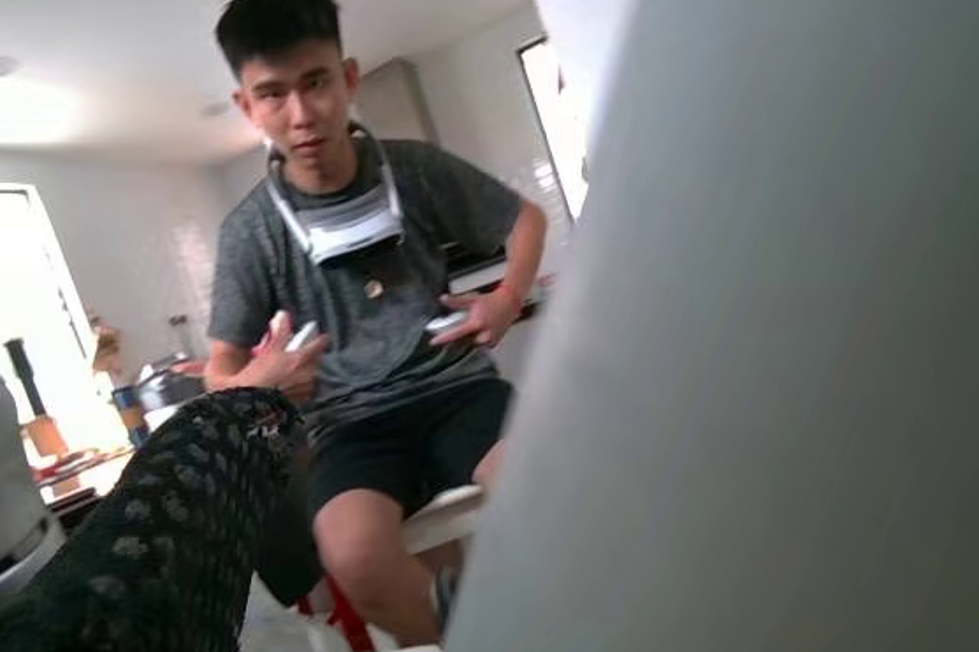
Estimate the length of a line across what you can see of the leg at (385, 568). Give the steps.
Physical span ≈ 9.9 cm
Edges: (341, 587), (412, 557)
Span in pixels = sqrt((412 - 341)^2 + (587 - 557)^2) = 77 px
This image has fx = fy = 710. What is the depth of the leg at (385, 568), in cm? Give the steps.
Depth = focal length * physical span / span in pixels = 710 * 9.9 / 77 = 91.3 cm
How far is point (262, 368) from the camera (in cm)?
87.6
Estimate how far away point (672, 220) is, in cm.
12.7
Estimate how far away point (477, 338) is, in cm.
104.5
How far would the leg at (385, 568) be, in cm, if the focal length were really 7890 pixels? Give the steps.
Depth = focal length * physical span / span in pixels = 7890 * 9.9 / 77 = 1014.4 cm
